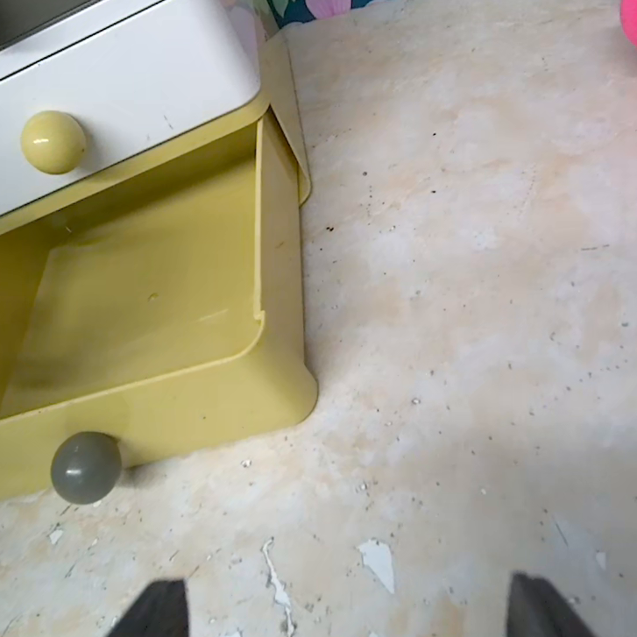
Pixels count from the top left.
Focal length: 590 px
(1) need width of the gray knob
No need to be exact. Tell me briefly.
Solution: Looks like 29 mm.
(2) What's the spatial distance between the drawer at (x=159, y=72) and the gray knob at (x=88, y=455)? No need to be exact. Tell me briefly.
Solution: Roughly 168 mm in a straight line.
